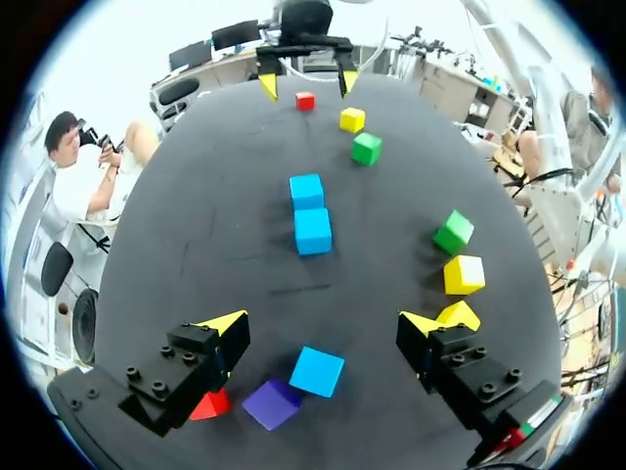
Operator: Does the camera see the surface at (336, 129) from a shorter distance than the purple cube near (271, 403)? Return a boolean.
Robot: false
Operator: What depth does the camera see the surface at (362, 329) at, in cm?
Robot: 15.9
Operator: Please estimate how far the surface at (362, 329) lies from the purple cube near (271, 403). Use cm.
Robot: 9.5
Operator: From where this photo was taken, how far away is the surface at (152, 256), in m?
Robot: 0.191
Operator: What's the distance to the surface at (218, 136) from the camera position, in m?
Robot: 0.312
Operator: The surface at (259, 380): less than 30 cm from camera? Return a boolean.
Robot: true
